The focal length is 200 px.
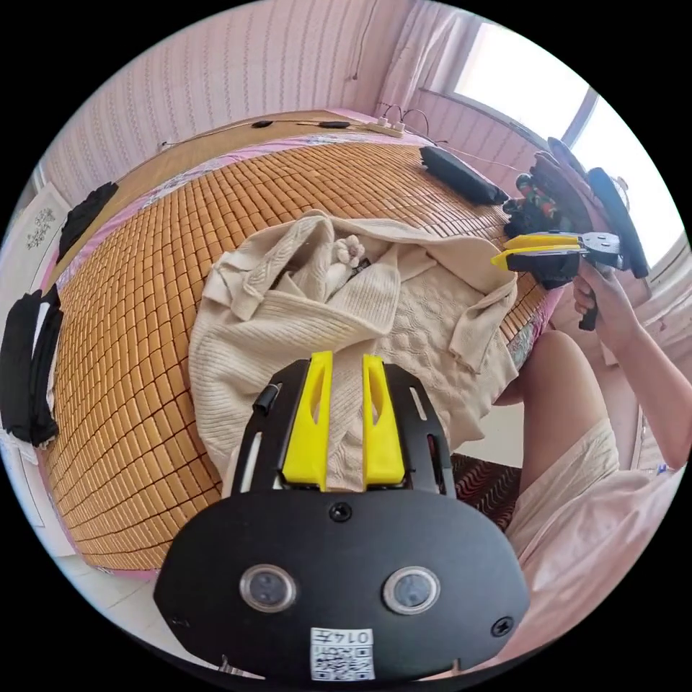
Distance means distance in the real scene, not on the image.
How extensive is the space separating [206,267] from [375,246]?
25.8 cm

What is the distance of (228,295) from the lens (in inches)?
8.68

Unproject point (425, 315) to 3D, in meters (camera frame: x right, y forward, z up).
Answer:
(0.103, 0.261, 0.051)

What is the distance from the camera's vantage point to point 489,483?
0.971 ft

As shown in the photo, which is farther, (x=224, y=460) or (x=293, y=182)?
(x=293, y=182)

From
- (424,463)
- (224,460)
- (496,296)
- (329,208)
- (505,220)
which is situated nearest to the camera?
(424,463)

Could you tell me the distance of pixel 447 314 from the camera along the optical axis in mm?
265

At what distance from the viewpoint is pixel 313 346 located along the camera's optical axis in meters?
0.189

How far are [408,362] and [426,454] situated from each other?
0.557 ft

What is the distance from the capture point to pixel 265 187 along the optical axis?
1.106ft

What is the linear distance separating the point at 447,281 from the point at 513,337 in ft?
0.540

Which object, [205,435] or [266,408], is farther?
[205,435]

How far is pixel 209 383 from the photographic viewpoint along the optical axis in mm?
177

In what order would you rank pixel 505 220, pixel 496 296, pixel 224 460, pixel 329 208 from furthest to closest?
pixel 505 220 > pixel 329 208 > pixel 496 296 > pixel 224 460

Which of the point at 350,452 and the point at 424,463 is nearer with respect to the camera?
the point at 424,463

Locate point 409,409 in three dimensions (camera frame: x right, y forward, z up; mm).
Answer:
(26, 84, -24)

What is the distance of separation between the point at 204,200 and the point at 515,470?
0.878 meters

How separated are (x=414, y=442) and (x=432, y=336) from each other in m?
0.207

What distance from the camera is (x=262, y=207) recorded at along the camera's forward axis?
0.308 metres

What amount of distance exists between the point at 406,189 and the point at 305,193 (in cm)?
24.9

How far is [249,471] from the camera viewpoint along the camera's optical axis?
59 millimetres

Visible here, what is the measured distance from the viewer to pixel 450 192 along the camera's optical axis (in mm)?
434

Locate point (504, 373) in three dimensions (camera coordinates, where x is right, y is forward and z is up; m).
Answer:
(0.238, 0.258, -0.031)
